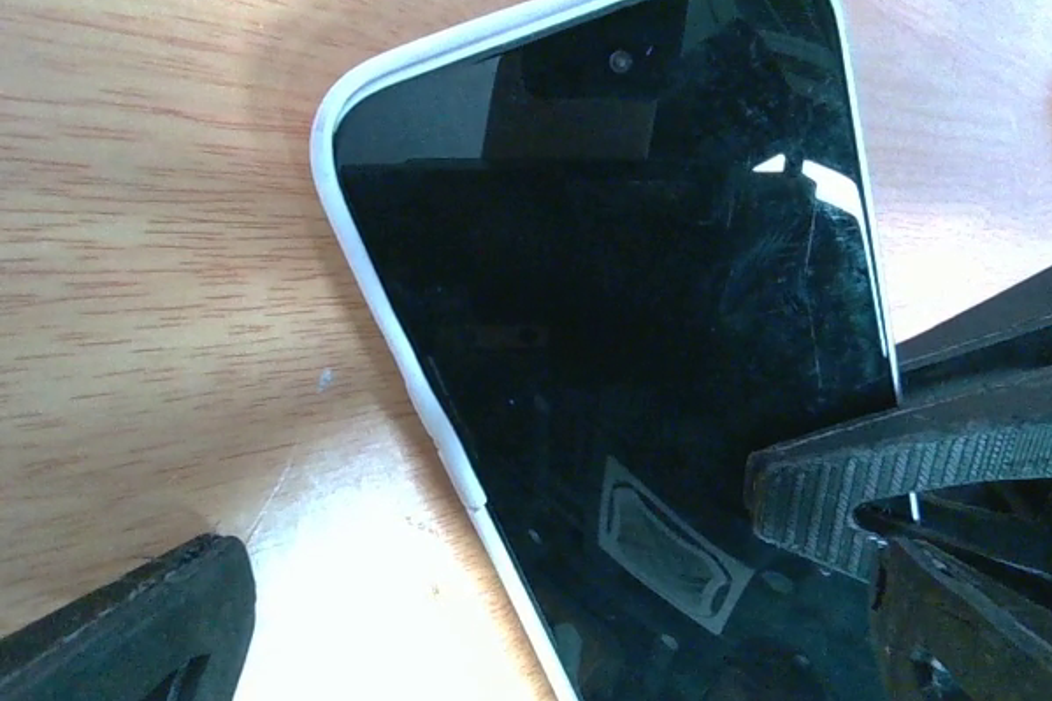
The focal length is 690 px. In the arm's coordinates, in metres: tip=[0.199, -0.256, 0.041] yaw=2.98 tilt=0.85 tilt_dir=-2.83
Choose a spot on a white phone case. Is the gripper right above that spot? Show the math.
White phone case: at (482, 36)
Going straight down, the gripper lands at: (422, 513)
Error right in the picture ≈ -0.010 m, after correcting for the viewing angle (in raw pixels, the point is right of the landing spot)
Error up in the picture ≈ 0.071 m
Picture right, in the arm's axes = (cos(yaw), sin(yaw)) = (cos(2.98), sin(2.98)) = (-0.987, 0.161)
Picture up, in the arm's axes = (-sin(yaw), cos(yaw)) = (-0.161, -0.987)
Move = error right × picture right + error up × picture up = -0.010 × (-0.987, 0.161) + 0.071 × (-0.161, -0.987) = (-0.002, -0.072) m
Goal = tip + move = (0.199, -0.256) + (-0.002, -0.072) = (0.197, -0.328) m
Length of the move = √((-0.002)² + (-0.072)²) = 0.072 m
Lined up (within 0.02 m)? 0.072 ≥ 0.02, so no
